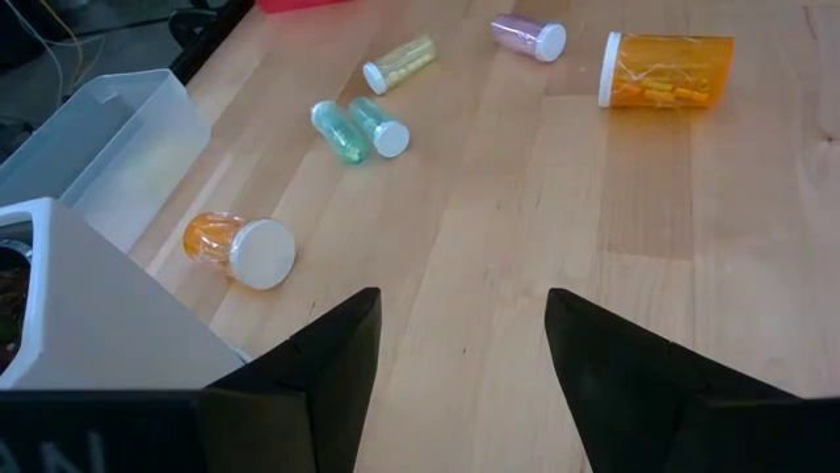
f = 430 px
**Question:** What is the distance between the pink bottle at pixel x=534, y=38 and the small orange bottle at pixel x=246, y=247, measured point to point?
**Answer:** Roughly 0.267 m.

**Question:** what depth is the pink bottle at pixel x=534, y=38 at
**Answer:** Roughly 0.334 m.

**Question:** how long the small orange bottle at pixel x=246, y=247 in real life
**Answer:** Roughly 0.074 m.

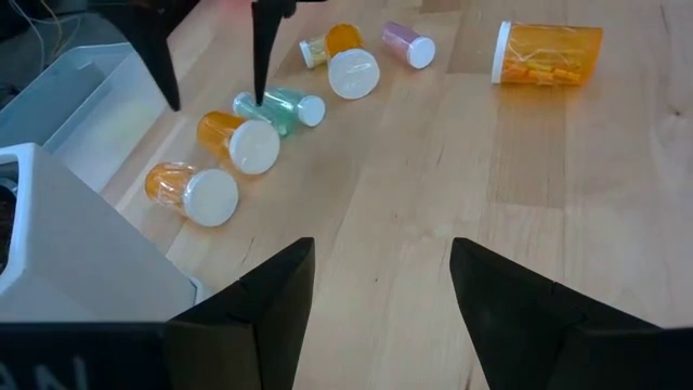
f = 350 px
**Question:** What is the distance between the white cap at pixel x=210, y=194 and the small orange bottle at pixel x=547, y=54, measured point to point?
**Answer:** Roughly 0.278 m.

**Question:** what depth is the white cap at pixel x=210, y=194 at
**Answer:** Roughly 0.273 m.

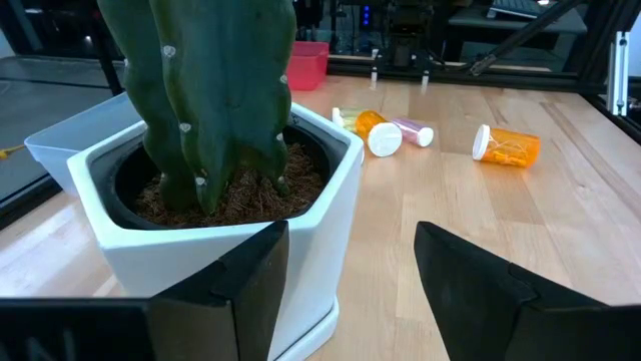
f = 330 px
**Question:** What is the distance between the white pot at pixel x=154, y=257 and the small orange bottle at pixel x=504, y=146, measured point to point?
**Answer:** Roughly 0.420 m.

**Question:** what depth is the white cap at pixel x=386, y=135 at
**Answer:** Roughly 0.425 m.

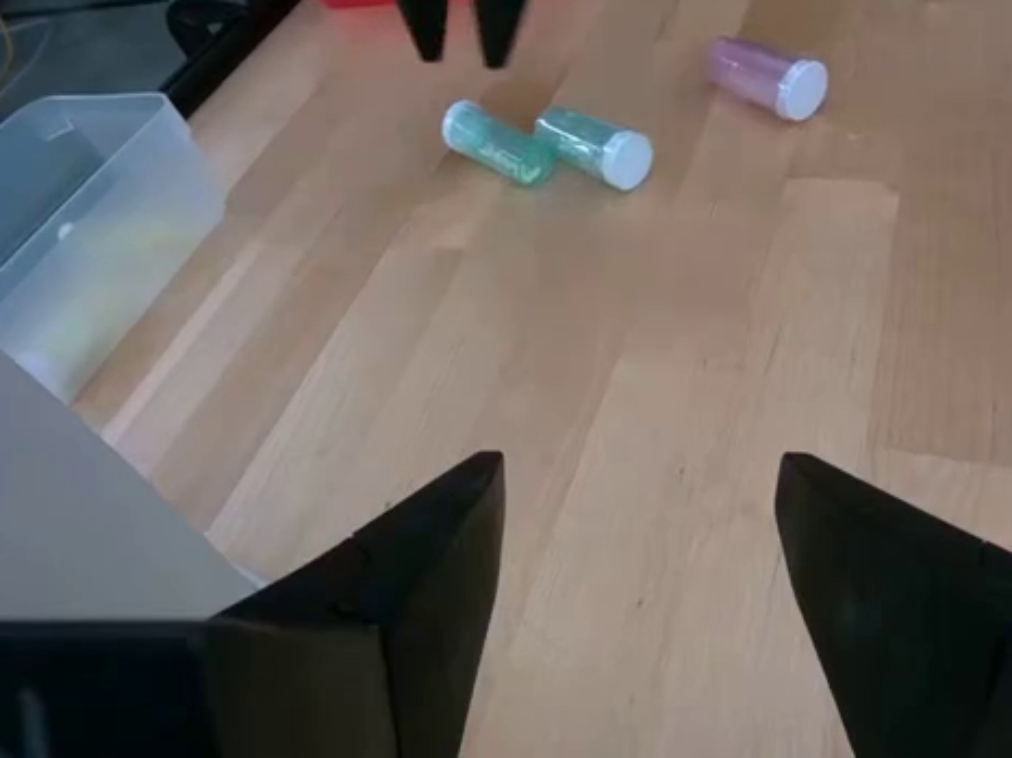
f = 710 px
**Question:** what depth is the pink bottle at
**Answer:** Roughly 0.334 m.

